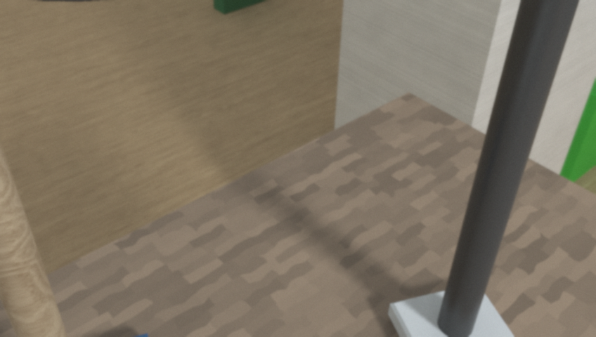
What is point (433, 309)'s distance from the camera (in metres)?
0.416

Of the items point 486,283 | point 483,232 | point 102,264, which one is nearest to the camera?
point 483,232

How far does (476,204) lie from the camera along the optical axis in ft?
1.093

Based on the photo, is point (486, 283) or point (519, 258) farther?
point (519, 258)

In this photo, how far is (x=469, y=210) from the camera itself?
0.340 metres

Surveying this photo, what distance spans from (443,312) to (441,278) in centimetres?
6.6

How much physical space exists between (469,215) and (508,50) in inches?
3.87

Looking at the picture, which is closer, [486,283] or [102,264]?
[486,283]

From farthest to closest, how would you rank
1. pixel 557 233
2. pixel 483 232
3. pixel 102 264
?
pixel 557 233, pixel 102 264, pixel 483 232

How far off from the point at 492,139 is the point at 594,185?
189.5cm

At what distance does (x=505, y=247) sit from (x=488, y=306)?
0.258ft

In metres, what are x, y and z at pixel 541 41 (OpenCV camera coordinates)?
(0.104, -0.054, 0.267)

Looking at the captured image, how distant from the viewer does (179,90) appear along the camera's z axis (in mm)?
2382

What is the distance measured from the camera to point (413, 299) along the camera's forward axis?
42.3 cm

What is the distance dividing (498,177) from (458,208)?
206 millimetres

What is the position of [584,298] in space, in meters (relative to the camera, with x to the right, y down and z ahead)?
(0.204, 0.093, 0.446)

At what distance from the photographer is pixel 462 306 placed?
1.242 feet

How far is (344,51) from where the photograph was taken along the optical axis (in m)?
1.117

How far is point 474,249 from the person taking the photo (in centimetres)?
34.9

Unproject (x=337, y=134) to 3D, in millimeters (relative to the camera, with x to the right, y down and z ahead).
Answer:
(38, -32, 595)

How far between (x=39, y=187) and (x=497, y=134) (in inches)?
73.34

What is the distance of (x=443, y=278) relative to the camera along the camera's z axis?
1.501 feet
